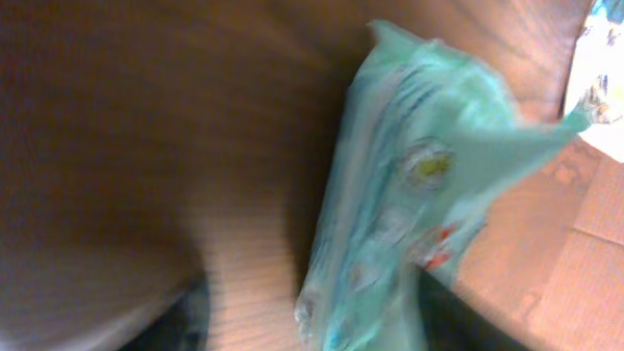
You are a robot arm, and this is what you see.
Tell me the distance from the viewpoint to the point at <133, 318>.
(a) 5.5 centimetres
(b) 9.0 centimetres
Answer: b
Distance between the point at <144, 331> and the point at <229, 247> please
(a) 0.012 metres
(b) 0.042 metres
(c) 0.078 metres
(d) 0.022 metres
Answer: b
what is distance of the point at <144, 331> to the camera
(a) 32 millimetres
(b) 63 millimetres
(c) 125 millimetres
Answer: b
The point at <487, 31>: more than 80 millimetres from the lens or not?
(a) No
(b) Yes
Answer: b
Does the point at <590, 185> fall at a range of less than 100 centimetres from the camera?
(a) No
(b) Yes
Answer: b
